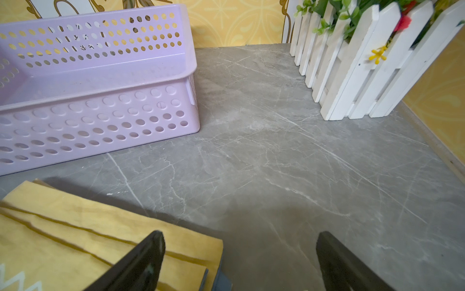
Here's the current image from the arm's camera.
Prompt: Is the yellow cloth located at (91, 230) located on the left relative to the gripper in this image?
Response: yes

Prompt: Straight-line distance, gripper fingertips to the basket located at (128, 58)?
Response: about 39.7 cm

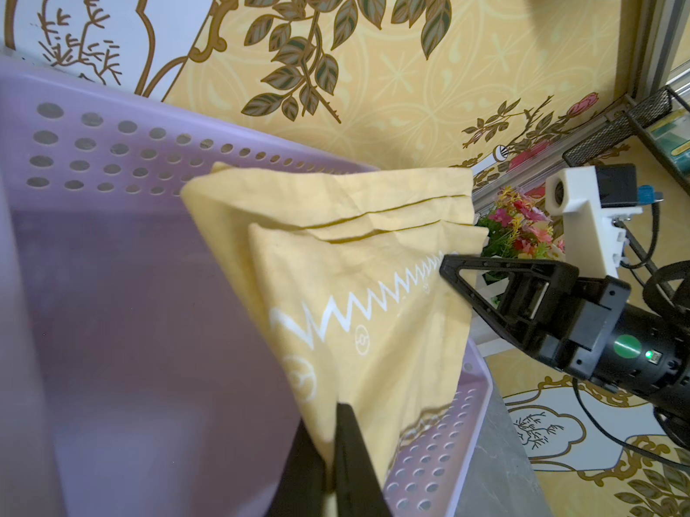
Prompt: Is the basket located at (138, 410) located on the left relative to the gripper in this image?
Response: yes

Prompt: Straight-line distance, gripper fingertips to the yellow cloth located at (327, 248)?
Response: about 7.0 cm

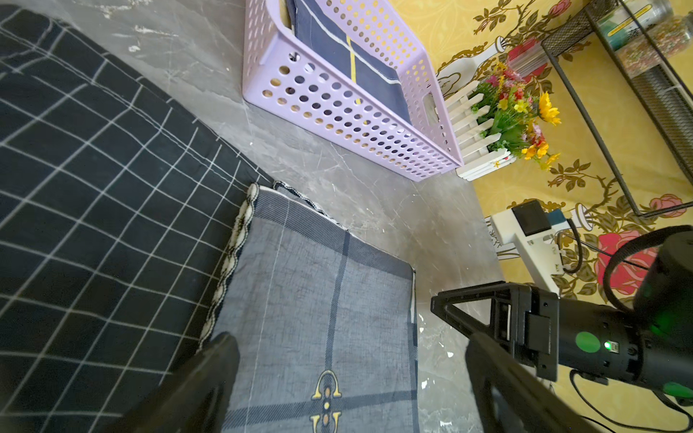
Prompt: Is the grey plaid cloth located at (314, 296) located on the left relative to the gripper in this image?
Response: yes

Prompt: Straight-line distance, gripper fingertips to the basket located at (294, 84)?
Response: about 20.1 cm

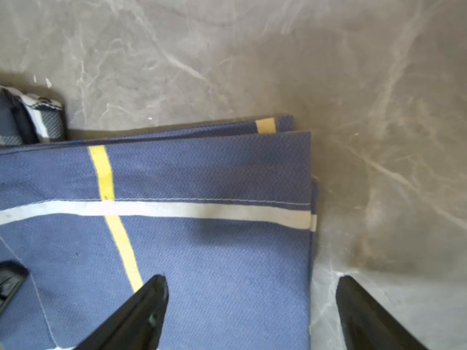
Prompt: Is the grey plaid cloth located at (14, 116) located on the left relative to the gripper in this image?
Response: yes

